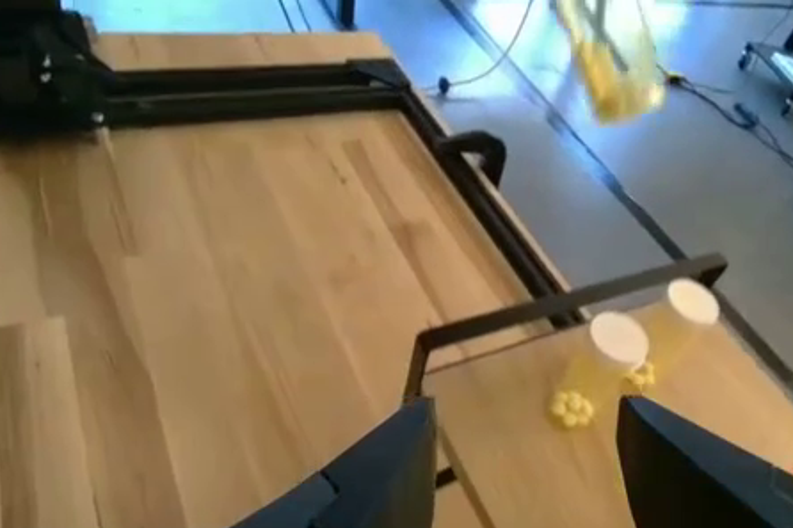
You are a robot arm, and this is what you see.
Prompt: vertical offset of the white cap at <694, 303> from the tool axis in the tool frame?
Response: 3.2 cm down.

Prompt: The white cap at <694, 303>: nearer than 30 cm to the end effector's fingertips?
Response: Yes.

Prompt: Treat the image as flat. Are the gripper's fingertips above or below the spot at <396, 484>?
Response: Above.

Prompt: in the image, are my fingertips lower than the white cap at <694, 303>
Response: Yes.

